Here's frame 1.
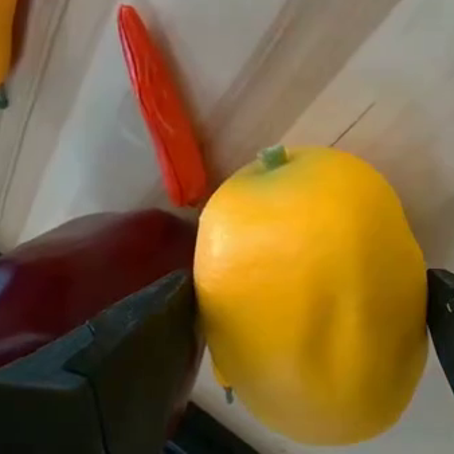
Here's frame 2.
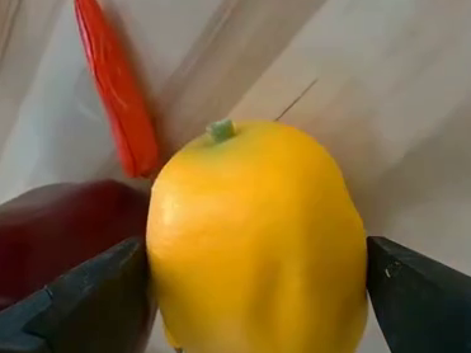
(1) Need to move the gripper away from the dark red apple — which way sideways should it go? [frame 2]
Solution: Right.
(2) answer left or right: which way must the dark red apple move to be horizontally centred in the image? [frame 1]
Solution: Right.
